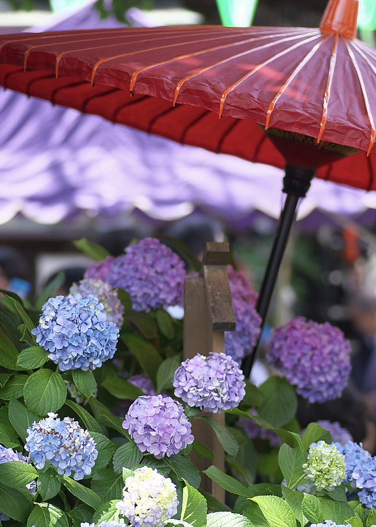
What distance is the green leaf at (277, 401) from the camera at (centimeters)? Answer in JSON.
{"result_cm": 219.2}
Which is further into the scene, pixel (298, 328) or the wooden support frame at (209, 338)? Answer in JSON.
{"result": "pixel (298, 328)"}
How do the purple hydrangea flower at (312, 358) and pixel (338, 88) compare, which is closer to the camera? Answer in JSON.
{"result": "pixel (338, 88)"}
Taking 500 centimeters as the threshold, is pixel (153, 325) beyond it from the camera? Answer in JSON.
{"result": false}
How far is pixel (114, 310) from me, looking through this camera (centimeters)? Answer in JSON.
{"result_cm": 204.7}
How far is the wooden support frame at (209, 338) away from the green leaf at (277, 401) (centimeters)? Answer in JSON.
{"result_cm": 34.4}
